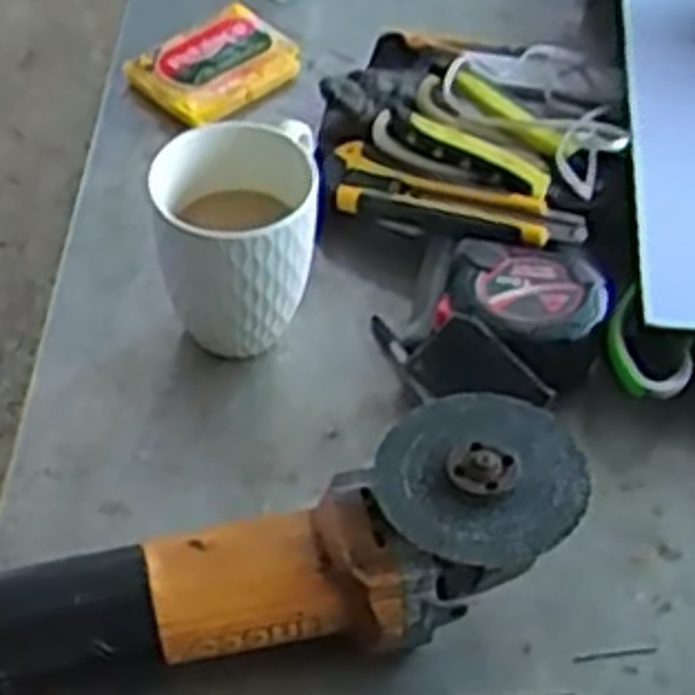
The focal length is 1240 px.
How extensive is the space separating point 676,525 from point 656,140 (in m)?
0.328

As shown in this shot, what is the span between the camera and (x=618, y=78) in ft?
2.815

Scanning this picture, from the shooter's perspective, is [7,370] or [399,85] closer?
[399,85]

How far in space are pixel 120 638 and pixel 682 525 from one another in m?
0.288

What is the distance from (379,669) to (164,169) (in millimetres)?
275

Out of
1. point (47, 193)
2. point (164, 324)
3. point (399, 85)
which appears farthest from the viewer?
point (47, 193)

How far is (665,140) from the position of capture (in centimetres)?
87.1

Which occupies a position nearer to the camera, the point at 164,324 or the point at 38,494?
the point at 38,494

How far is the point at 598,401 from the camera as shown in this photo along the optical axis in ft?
2.218

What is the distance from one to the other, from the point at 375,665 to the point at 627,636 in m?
0.118

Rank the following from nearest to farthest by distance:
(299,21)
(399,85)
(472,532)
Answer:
(472,532), (399,85), (299,21)

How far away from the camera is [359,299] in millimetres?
731

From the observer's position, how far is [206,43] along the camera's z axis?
84.7cm

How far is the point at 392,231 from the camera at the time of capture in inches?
29.57

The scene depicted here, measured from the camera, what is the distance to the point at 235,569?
1.751 ft

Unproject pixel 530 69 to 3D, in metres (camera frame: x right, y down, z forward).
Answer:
(0.115, -0.177, 0.859)

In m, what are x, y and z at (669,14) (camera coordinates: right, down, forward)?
(0.199, -0.207, 0.855)

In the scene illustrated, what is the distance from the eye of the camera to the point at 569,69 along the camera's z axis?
84.5 centimetres

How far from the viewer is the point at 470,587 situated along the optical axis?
21.28 inches

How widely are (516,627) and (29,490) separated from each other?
25.1 centimetres

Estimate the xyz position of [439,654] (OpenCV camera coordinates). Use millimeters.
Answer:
(43, 142, 572)

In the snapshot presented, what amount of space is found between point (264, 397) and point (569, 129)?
243 millimetres

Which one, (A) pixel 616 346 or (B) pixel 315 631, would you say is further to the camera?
(A) pixel 616 346
